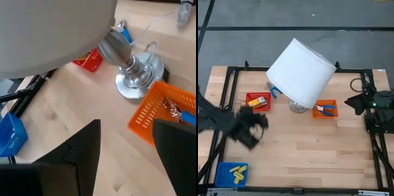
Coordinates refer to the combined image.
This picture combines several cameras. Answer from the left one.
In the direction the gripper is pointing, how far off is the lamp at (138, 73)? Roughly is fine. Reply in plain English. -> Roughly 297 millimetres ahead of the tips.
How big is the sideways gap from the hand to the lamp at (138, 73), and which way? Roughly is fine. Reply in plain English. -> Roughly 46 millimetres to the right.
